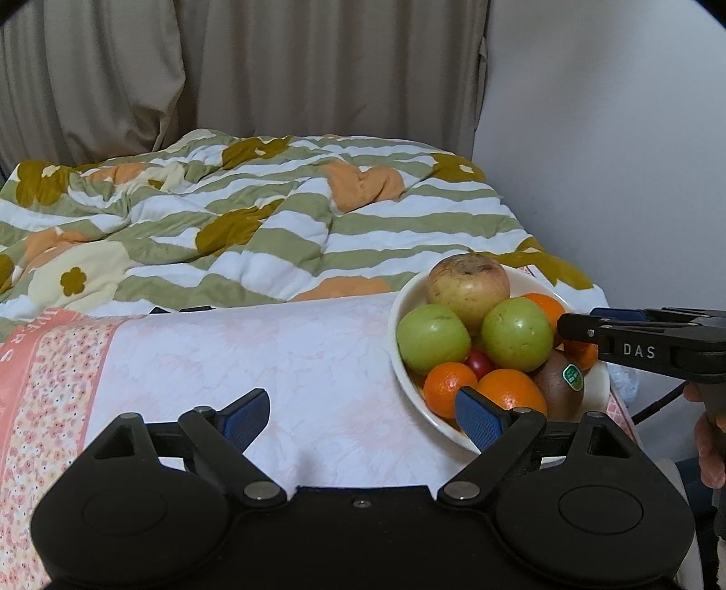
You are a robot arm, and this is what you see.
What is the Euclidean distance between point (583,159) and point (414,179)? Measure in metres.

Roughly 0.472 metres.

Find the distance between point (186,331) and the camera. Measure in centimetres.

It's about 27.5 centimetres away.

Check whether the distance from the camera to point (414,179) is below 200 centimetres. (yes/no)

Yes.

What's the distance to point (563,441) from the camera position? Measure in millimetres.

Its depth is about 86 millimetres.

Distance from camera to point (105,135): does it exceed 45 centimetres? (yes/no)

Yes.

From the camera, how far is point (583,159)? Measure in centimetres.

67.1 centimetres or so.

